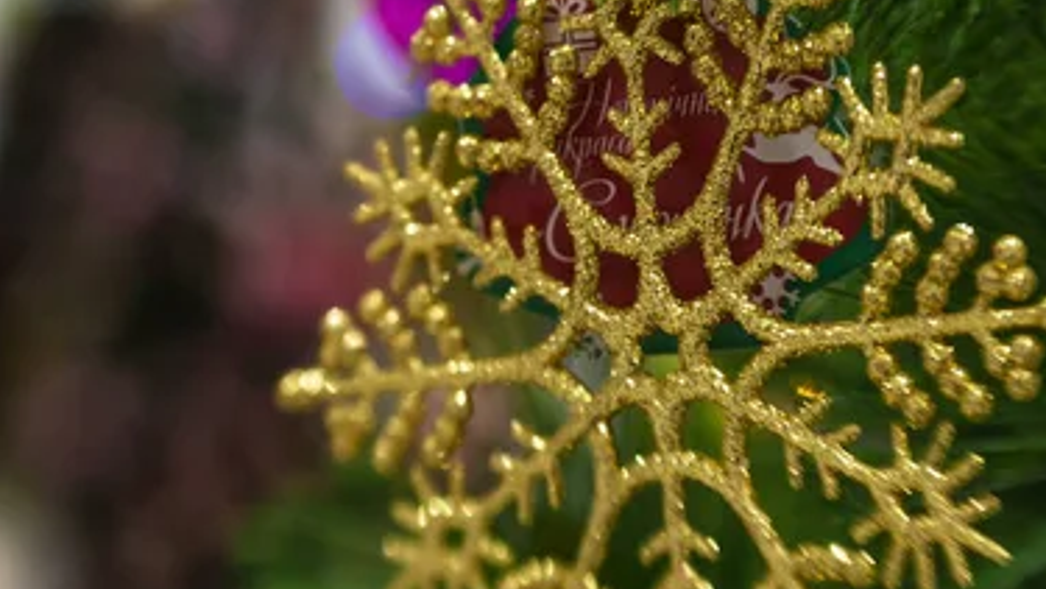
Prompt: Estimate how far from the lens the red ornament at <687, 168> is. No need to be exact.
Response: Around 28 cm.

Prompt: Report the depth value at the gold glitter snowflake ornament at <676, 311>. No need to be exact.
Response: Around 28 cm.

